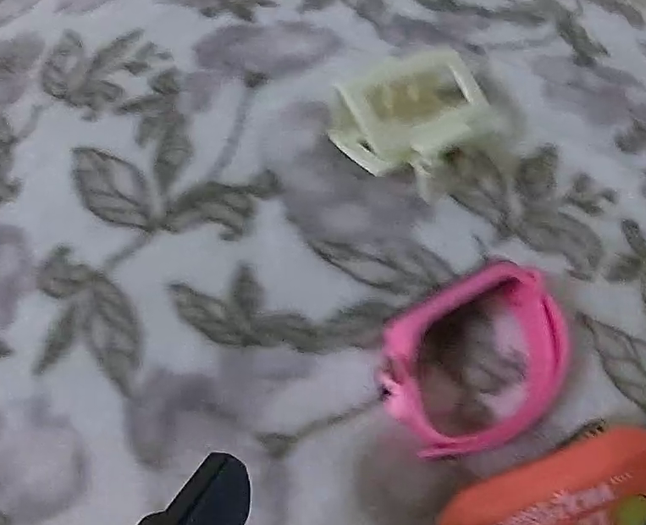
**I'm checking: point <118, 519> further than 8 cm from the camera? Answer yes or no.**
yes

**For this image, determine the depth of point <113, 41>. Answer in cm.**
23.0

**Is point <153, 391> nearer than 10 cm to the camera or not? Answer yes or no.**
no

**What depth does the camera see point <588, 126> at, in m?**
0.200

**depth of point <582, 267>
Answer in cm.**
16.9

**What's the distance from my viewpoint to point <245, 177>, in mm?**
188

